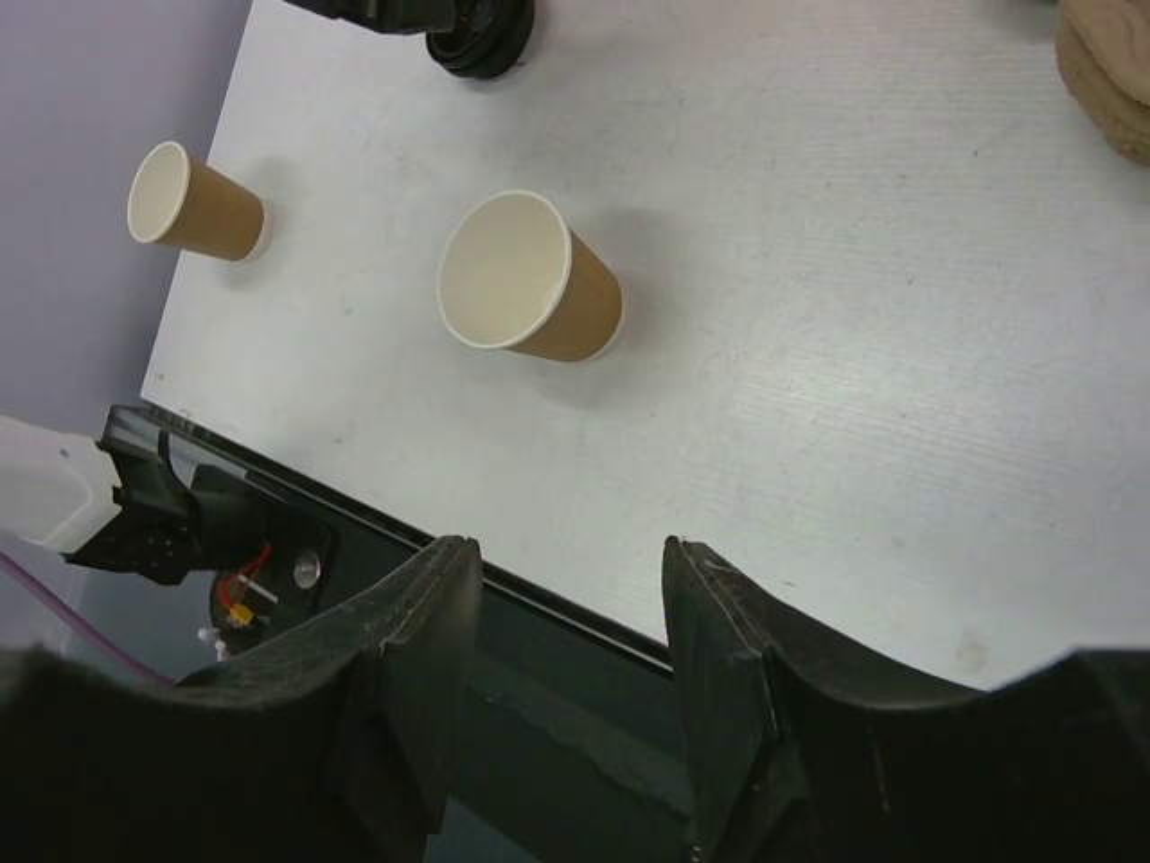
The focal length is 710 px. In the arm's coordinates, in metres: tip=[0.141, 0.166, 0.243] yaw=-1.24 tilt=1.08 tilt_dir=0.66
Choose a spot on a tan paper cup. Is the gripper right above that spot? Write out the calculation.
Tan paper cup: at (525, 288)
Where the gripper would land: (816, 517)
Offset right in the picture ≈ -0.141 m
Offset up in the picture ≈ 0.126 m
Picture right, in the arm's axes = (cos(yaw), sin(yaw)) = (cos(-1.24), sin(-1.24)) = (0.325, -0.946)
Picture up, in the arm's axes = (-sin(yaw), cos(yaw)) = (0.946, 0.325)
Move = offset right · picture right + offset up · picture up = -0.141 · (0.325, -0.946) + 0.126 · (0.946, 0.325) = (0.073, 0.174) m
Goal = tip + move = (0.141, 0.166) + (0.073, 0.174) = (0.214, 0.340) m
Distance to move = √(0.073² + 0.174²) = 0.189 m
Lined up (within 0.02 m)? 0.189 ≥ 0.02, so no
